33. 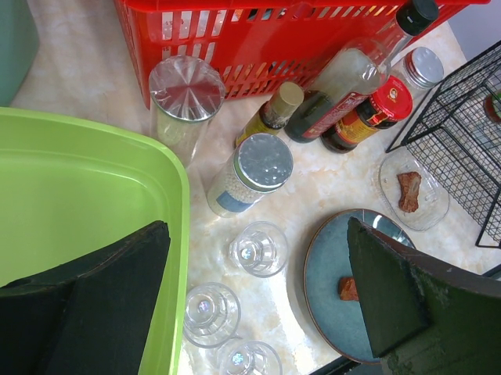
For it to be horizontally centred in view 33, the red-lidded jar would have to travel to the left.
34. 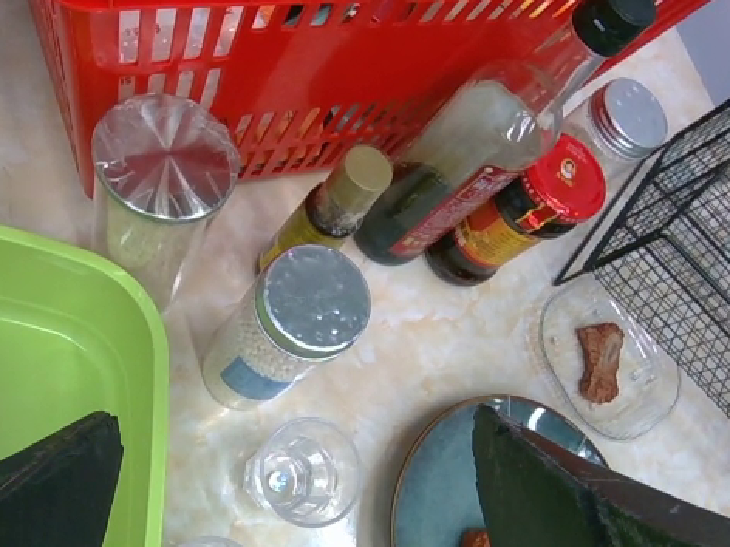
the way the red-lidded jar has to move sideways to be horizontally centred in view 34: left.
